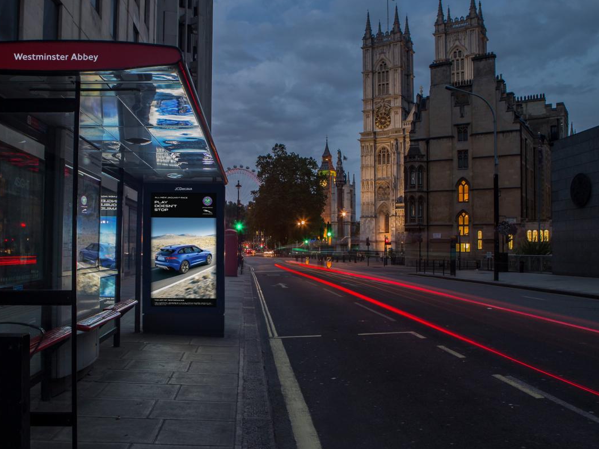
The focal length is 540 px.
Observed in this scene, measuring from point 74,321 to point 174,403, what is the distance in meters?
1.99

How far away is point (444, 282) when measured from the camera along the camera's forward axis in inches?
1198

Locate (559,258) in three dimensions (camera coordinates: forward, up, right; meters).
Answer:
(32.97, -2.02, 15.41)

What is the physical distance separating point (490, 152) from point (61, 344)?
5511 cm

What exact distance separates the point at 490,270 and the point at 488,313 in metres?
31.8

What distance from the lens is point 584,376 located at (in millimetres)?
7409

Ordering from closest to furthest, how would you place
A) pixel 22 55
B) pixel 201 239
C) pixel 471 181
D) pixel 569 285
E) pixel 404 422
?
1. pixel 22 55
2. pixel 404 422
3. pixel 201 239
4. pixel 569 285
5. pixel 471 181

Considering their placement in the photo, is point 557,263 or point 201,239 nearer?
point 201,239

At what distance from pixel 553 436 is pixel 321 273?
111 feet

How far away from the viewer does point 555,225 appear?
33570mm

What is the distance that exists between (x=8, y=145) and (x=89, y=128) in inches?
40.6

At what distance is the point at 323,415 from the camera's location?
5765mm

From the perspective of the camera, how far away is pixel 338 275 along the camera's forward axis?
116ft

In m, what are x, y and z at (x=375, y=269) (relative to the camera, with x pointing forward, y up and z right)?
(49.09, -4.02, 6.77)

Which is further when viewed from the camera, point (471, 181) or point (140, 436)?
point (471, 181)

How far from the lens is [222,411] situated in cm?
559

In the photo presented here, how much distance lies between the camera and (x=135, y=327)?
34.9 ft

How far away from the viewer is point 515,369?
7808 millimetres

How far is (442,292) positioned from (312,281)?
8.79 meters

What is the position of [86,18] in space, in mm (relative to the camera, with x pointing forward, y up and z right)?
(16387, 6268, -6502)

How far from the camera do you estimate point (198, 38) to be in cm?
4814

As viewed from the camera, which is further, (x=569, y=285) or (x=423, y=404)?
(x=569, y=285)

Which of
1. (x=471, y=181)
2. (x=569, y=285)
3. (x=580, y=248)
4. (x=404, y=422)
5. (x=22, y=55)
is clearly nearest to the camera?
(x=22, y=55)
